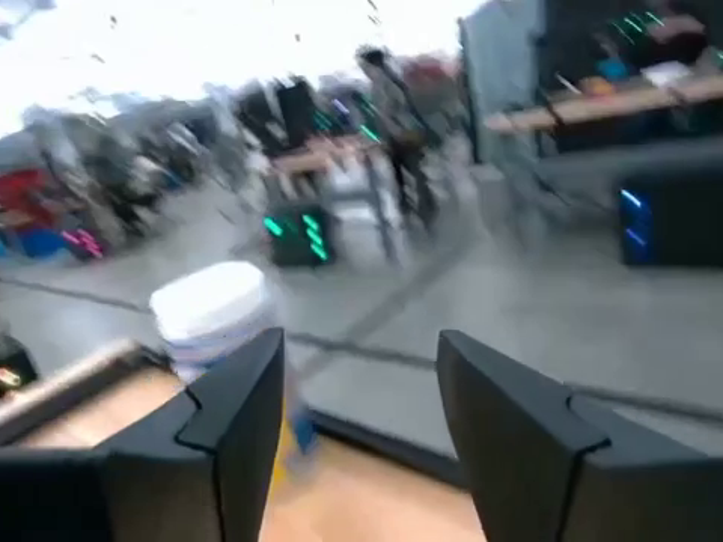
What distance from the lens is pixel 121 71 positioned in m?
5.115

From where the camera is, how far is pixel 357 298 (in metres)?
3.163

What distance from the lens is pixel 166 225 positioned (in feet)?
18.842

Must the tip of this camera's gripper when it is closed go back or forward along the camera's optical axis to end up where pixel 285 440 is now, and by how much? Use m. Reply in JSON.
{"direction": "forward", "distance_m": 0.349}

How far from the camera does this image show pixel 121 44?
5046 millimetres

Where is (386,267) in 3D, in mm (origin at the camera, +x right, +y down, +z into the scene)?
(172, -28, 3574)

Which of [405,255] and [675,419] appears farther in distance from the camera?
[405,255]

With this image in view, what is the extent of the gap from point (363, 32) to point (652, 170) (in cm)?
276.5

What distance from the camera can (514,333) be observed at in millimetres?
2383

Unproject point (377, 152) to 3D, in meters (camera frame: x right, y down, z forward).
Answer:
(0.107, -0.849, 3.534)

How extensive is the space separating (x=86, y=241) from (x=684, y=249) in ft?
18.175

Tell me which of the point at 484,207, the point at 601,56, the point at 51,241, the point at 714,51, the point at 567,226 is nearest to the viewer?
the point at 714,51

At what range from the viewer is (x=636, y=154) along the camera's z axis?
269.1 centimetres

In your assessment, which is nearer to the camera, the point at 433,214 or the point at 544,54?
the point at 544,54

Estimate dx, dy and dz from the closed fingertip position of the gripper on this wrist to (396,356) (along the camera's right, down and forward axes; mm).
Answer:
(166, 396, 2297)

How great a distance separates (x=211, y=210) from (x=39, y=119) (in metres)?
2.096

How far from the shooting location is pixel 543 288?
275.1 centimetres

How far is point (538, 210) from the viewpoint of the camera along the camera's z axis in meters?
3.389

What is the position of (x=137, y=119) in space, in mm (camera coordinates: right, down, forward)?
(-2531, -1714, 5315)

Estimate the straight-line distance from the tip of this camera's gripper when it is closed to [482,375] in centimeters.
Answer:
3.1

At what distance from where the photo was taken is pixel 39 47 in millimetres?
4706

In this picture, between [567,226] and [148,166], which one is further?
[148,166]

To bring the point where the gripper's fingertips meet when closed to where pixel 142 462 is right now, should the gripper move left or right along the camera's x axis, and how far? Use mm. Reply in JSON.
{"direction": "left", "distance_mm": 19}

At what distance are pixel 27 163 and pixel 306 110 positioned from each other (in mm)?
3242

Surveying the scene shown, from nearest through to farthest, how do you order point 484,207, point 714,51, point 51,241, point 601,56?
point 714,51, point 601,56, point 484,207, point 51,241

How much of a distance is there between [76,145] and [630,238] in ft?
17.408

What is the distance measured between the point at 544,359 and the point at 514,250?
1.300 metres
